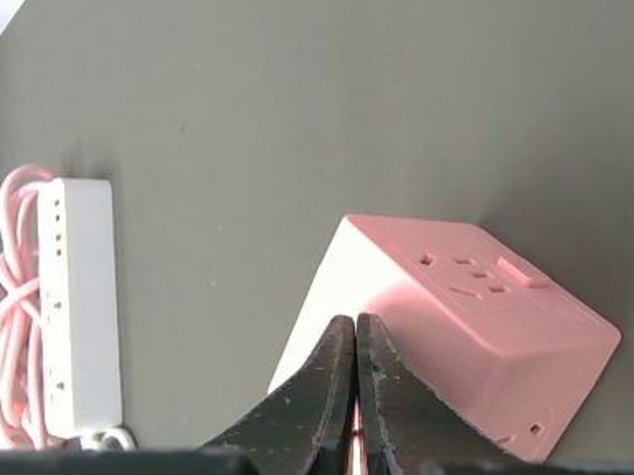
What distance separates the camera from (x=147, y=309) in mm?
387

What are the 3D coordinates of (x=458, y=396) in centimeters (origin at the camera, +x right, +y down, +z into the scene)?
(3.0, 3.3, 13.4)

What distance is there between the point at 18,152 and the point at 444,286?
0.534 m

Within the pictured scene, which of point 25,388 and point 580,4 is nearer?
point 580,4

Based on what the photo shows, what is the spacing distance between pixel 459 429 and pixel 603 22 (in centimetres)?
13.5

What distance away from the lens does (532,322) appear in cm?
14.7

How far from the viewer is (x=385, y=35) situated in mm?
236

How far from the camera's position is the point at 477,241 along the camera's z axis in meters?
0.183

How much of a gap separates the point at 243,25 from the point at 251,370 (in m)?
0.161

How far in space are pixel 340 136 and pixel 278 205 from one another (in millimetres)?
49

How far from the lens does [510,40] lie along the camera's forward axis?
0.193m

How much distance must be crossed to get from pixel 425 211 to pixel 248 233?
0.109 meters

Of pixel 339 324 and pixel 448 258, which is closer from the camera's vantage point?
pixel 339 324

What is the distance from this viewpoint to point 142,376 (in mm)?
390

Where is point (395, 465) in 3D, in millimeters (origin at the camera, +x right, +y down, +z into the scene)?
(8, 24, 67)

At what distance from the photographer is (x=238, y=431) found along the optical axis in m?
0.084

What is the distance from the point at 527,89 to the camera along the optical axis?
0.188m

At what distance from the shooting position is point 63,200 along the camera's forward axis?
41.1cm

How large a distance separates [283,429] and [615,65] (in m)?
0.138

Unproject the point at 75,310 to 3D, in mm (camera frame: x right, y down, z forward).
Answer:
(-146, 45, 405)

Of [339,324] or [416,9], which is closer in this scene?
[339,324]

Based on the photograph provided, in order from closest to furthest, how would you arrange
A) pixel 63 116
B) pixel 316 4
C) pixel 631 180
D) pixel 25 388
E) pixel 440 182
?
pixel 631 180, pixel 440 182, pixel 316 4, pixel 25 388, pixel 63 116

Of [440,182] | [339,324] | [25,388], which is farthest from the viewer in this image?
[25,388]
